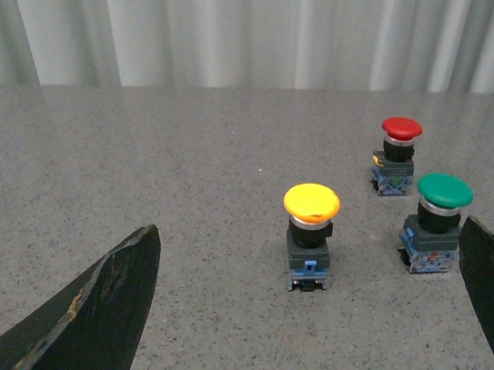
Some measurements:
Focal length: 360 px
If I tell someone standing where the camera is to look left of the smaller red-capped button at x=400, y=128 to find the yellow button at x=313, y=204, is that correct advice?
Options: yes | no
yes
After the wrist spins the camera half a turn around its viewing axis, where would the yellow button at x=313, y=204 be relative to the smaller red-capped button at x=400, y=128: right or left?
Options: right | left
right
If a conveyor moved the green button at x=445, y=190 sideways until it reached the gripper, would it carry the green button at x=445, y=190 left or right in the camera image?
Options: right | left
left
